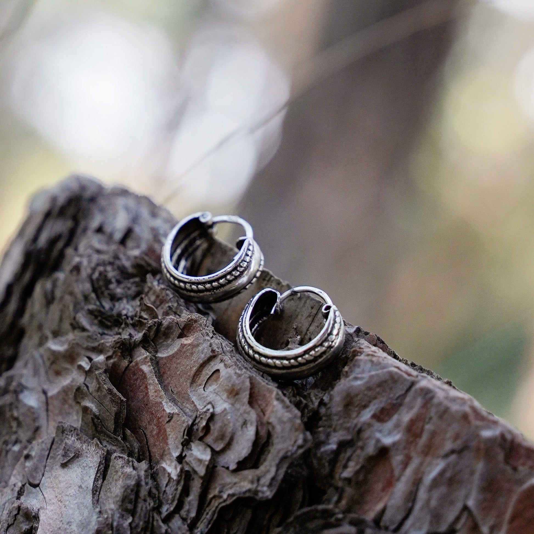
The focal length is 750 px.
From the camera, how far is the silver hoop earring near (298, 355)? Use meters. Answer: Around 0.098 meters.
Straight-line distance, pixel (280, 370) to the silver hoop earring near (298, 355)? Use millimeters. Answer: 3 millimeters or so.
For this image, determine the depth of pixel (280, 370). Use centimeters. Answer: About 9.9 centimeters.
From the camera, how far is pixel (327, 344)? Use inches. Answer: It's about 3.9 inches away.
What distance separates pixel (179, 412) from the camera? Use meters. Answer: 0.098 meters.
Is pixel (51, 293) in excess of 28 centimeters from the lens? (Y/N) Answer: N
